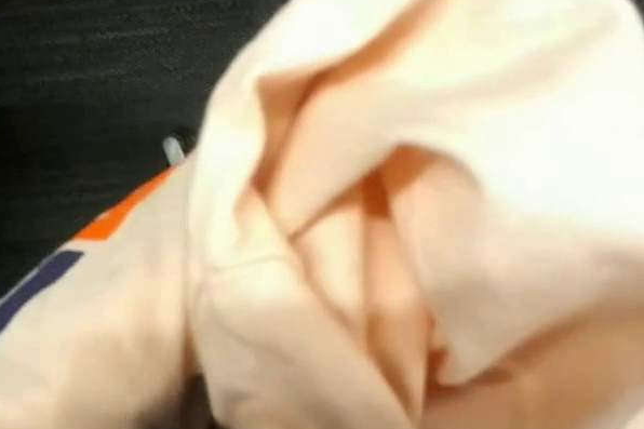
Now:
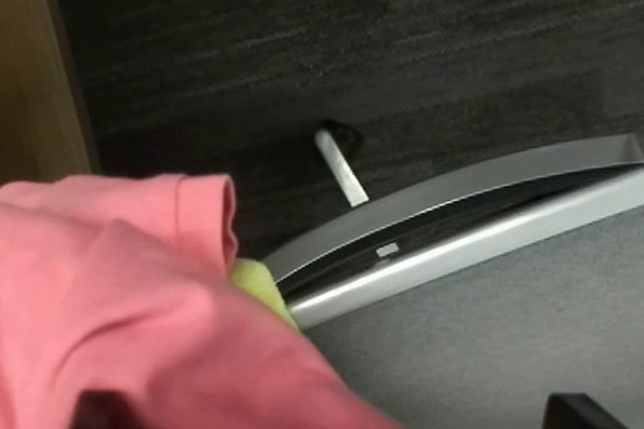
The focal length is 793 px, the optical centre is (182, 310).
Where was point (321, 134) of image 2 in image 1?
[169, 140]
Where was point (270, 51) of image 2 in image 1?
[131, 47]
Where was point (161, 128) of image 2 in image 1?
[13, 109]
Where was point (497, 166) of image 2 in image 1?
hidden
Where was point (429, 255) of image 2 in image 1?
out of view
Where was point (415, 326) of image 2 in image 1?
out of view
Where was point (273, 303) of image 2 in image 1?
out of view
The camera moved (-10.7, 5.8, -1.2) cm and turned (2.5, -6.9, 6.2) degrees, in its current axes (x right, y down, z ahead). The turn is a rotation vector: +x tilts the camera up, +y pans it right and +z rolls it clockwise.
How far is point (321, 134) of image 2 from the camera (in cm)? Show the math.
Match in image 1: (169, 140)
Lens distortion: small
Without the rotation = (169, 140) rotated by (-2.5, 6.9, -6.2) degrees = (248, 172)
Parallax in x = 248 − 321 = -73 px
Pixels from centre = 248 − 182 = 66 px
Depth = (focal length × move right − pixels from centre × move ahead) / parallax = (793 × (-10.7) − 66 × (-1.2)) / (-73) = (-8485.1 − (-79.2)) / (-73) = -8405.9 / (-73) = 115.1 cm
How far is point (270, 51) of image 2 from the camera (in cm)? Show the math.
Match in image 1: (131, 47)
Lens distortion: small
Without the rotation = (131, 47) rotated by (-2.5, 6.9, -6.2) degrees = (201, 87)
Parallax in x = 201 − 270 = -69 px
Pixels from centre = 201 − 182 = 19 px
Depth = (focal length × move right − pixels from centre × move ahead) / parallax = (793 × (-10.7) − 19 × (-1.2)) / (-69) = (-8485.1 − (-22.8)) / (-69) = -8462.3 / (-69) = 122.6 cm
